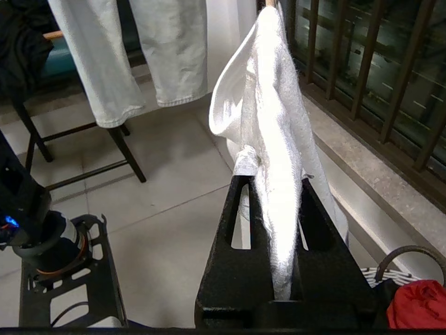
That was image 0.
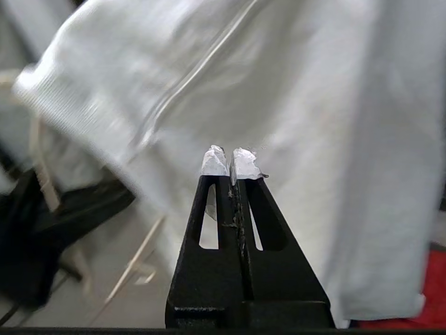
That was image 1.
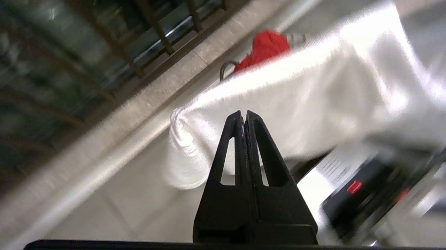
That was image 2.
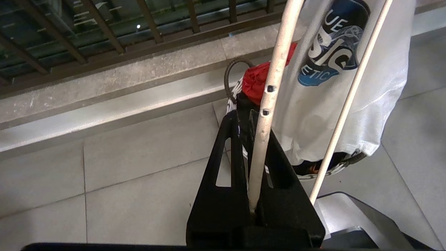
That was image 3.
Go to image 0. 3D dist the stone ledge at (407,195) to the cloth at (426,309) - 33 centimeters.
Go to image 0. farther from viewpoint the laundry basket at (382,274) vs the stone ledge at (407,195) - The stone ledge.
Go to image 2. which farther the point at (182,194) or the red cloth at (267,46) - The point at (182,194).
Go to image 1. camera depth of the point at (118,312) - 106 centimeters.
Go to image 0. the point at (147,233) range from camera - 113 centimeters.
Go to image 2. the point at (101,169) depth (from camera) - 93 centimeters.
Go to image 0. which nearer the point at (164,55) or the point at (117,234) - The point at (164,55).
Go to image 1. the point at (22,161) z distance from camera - 80 centimeters.
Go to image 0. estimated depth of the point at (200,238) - 106 centimeters.
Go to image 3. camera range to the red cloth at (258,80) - 67 centimeters.
